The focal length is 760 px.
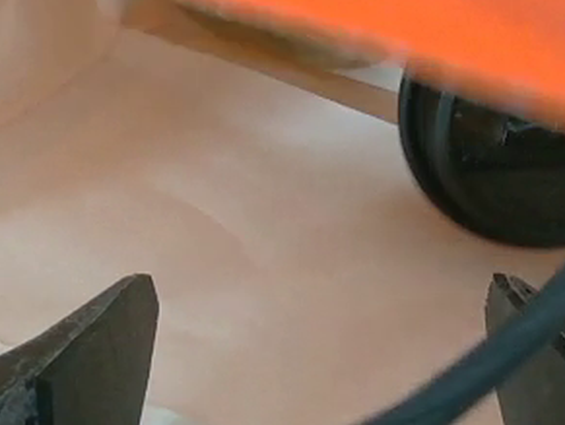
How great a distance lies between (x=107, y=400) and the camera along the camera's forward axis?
121 millimetres

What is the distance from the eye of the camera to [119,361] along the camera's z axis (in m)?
0.127

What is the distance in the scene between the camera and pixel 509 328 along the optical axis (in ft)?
0.445

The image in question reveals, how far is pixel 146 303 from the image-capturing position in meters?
0.148

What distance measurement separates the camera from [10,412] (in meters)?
0.089

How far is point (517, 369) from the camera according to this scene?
0.429 ft

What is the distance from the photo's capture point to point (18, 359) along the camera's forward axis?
10.6cm

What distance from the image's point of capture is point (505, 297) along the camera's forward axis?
14.1 cm
